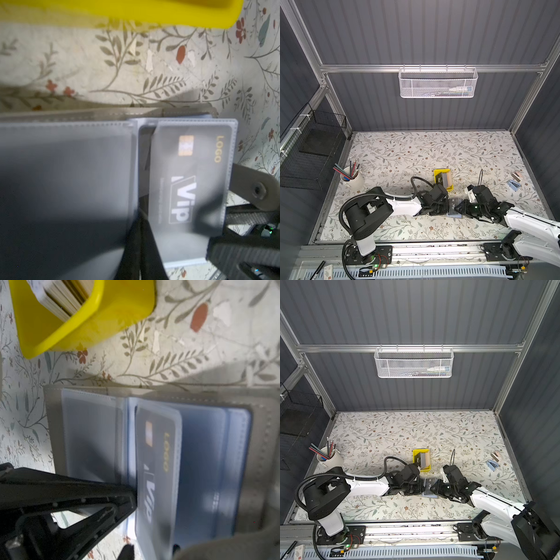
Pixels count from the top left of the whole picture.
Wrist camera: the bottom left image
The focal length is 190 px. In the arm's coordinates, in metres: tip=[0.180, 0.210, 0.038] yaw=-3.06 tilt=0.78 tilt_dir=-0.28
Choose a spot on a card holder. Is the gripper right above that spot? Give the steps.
Card holder: at (261, 456)
Spot straight below the gripper: (183, 527)
Error right in the picture ≈ 0.039 m
Error up in the picture ≈ 0.049 m
Picture right, in the arm's axes = (cos(yaw), sin(yaw)) = (cos(-3.06), sin(-3.06)) = (-0.997, -0.082)
Picture up, in the arm's axes = (-sin(yaw), cos(yaw)) = (0.082, -0.997)
Move = error right · picture right + error up · picture up = 0.039 · (-0.997, -0.082) + 0.049 · (0.082, -0.997) = (-0.035, -0.052) m
New position = tip + move = (0.180, 0.210) + (-0.035, -0.052) = (0.145, 0.158) m
Length of the move = √((-0.035)² + (-0.052)²) = 0.063 m
Lined up (within 0.02 m)? 0.063 ≥ 0.02, so no
